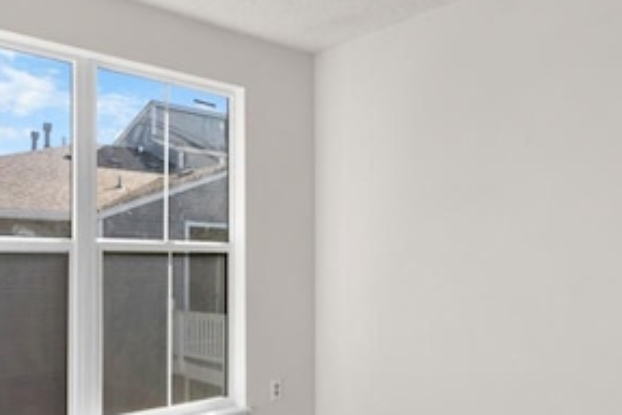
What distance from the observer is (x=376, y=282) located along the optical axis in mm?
3713

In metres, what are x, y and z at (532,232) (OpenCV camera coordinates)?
(1.01, 0.13, 3.07)

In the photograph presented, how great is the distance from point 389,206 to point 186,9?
5.03ft

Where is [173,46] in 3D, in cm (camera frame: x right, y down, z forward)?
(-74, -85, 343)

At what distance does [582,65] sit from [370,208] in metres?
1.32

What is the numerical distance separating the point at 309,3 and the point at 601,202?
170cm

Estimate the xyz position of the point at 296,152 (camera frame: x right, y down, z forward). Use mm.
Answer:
(-106, -331, 4038)

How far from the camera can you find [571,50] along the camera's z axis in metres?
3.00

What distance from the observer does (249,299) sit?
369 cm

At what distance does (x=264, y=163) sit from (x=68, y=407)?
1765mm

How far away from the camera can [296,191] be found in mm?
4018

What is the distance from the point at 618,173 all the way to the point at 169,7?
7.49 ft

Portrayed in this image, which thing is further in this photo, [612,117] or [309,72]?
[309,72]

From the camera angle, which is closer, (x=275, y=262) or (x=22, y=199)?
(x=22, y=199)

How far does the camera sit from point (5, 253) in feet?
9.14

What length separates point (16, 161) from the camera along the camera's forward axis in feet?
9.40

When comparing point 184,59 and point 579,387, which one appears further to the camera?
point 184,59

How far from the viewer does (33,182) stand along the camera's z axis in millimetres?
2916

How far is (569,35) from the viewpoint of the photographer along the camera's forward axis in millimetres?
3014

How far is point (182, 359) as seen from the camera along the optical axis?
3466 mm

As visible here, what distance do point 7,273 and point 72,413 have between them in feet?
2.47

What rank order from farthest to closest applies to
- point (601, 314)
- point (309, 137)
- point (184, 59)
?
point (309, 137) → point (184, 59) → point (601, 314)

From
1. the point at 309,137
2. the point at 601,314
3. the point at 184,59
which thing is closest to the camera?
the point at 601,314
